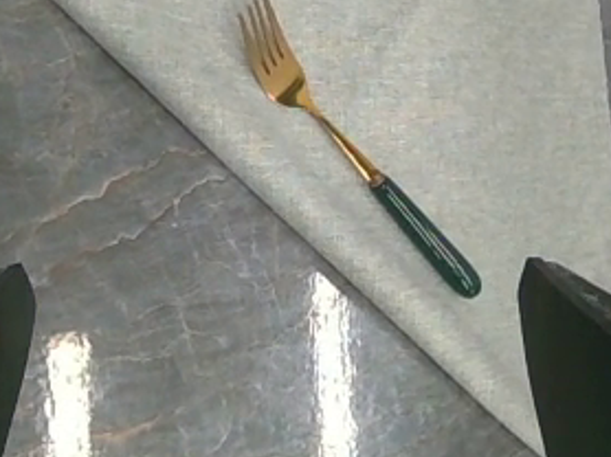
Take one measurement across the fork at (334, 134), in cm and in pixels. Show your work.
Real size ≈ 17.0 cm
Edge pixels: (242, 12), (446, 282)
Size in the image = √((446 − 242)² + (282 − 12)²) = 338 px
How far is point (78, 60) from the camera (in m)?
0.35
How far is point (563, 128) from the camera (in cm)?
50.3
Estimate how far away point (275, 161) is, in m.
0.38
